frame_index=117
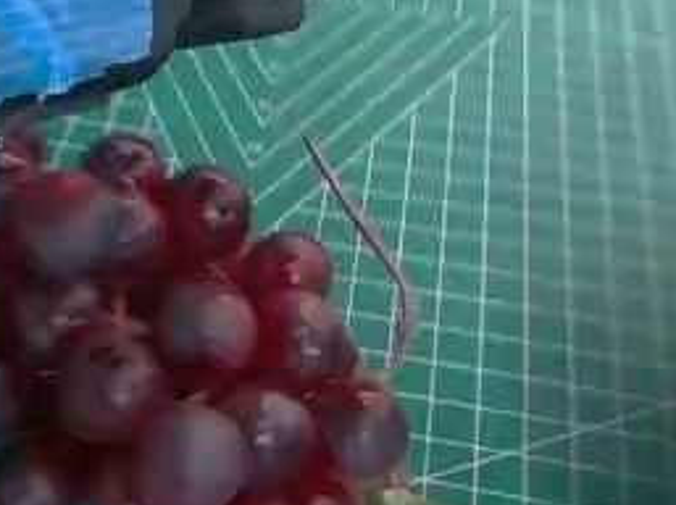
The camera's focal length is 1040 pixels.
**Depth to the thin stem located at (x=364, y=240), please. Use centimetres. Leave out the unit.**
24.7

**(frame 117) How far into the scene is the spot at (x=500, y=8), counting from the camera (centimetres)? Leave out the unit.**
32.0

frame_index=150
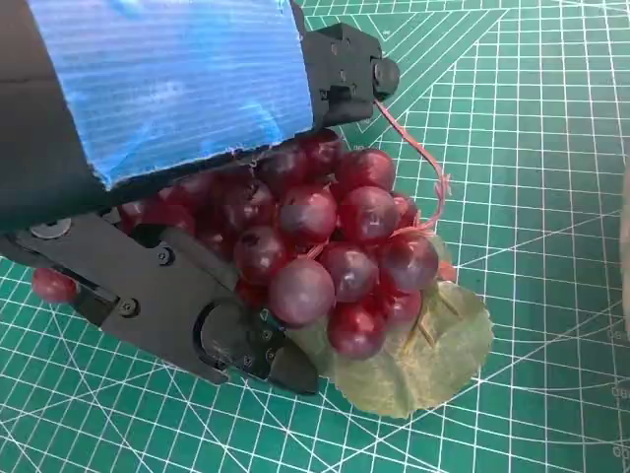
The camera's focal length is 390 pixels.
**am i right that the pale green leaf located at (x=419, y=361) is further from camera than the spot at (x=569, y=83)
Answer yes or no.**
No.

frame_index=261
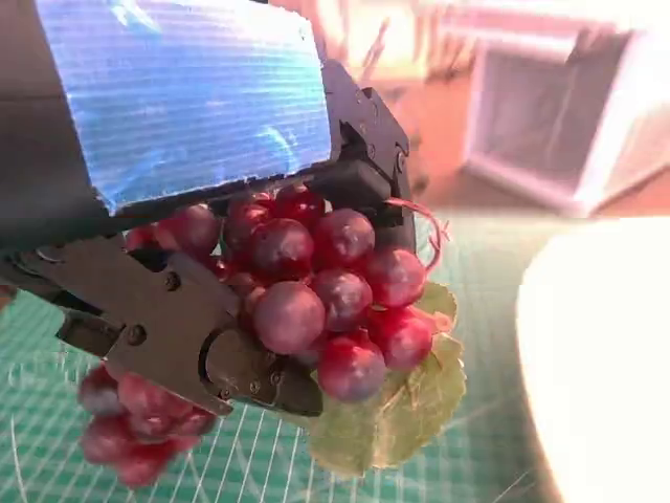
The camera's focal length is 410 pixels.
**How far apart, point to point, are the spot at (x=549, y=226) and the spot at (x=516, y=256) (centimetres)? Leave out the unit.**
5.3

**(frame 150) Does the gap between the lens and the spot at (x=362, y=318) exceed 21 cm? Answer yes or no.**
No.

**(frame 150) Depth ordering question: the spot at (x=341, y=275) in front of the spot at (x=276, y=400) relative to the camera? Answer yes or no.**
Yes.

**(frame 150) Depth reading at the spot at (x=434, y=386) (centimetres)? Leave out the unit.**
11.3

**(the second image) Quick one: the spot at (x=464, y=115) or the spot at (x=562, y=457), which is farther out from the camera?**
spot at (x=464, y=115)

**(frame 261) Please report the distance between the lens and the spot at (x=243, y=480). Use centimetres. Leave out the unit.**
17.7

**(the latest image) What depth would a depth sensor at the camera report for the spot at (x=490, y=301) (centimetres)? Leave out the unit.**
26.2

